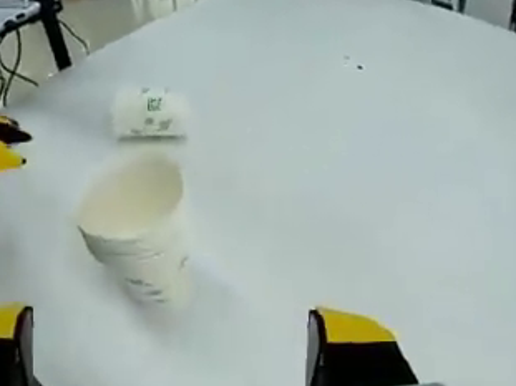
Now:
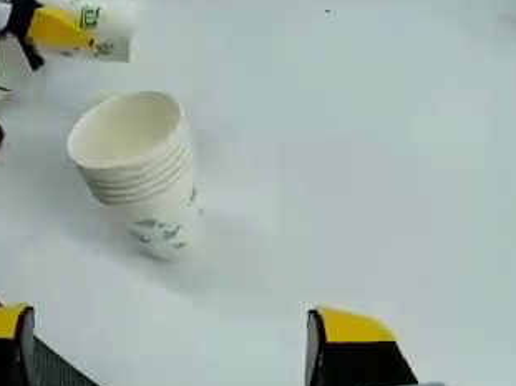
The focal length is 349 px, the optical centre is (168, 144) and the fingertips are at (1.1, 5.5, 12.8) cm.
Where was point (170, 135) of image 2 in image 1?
[167, 215]
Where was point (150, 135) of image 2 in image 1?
[149, 211]
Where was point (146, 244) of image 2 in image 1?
[134, 293]
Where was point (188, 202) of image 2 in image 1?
[178, 268]
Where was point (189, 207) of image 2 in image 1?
[179, 272]
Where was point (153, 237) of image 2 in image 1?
[140, 292]
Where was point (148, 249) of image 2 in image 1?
[136, 296]
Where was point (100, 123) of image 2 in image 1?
[105, 190]
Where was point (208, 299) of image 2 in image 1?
[187, 354]
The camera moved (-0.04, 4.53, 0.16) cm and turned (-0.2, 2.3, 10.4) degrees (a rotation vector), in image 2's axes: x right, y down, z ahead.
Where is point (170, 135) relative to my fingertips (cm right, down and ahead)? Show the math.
In image 1: (167, 215)
Lens distortion: small
Without the rotation = (167, 215) rotated by (0.2, -2.3, -10.4) degrees = (166, 214)
Disparity in y = 214 − 135 = 79 px
Pixels from centre = 214 − 144 = 70 px
Depth = (focal length × move down − pixels from centre × move ahead) ÷ disparity = (349 × 4.53 − 70 × 0.16) ÷ 79 = (1580.97 − 11.2) ÷ 79 = 1569.77 ÷ 79 = 19.9 cm
Right of the camera = (x − centre x) × depth ÷ focal length = (170 − 168) × 19.9 ÷ 349 = 0.1 cm
Down from the camera = (y − centre y) × depth ÷ focal length = (135 − 144) × 19.9 ÷ 349 = -0.5 cm
Offset = (right, down, depth) − fingertips = (0.1, -0.5, 19.9) − (1.1, 5.5, 12.8) = (-1.0, -6.0, 7.1) cm
Would closing now pinch that exact spot? no
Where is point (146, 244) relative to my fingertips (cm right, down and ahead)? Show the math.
In image 1: (134, 293)
Lens distortion: too large to triangulate
Depth ≈ 25.0 cm
Right of the camera ≈ -1.6 cm
Down from the camera ≈ 7.4 cm
Offset = (right, down, depth) − fingertips = (-1.6, 7.4, 25.0) − (1.1, 5.5, 12.8) = (-2.7, 1.9, 12.2) cm
Would closing now pinch that exact spot? no
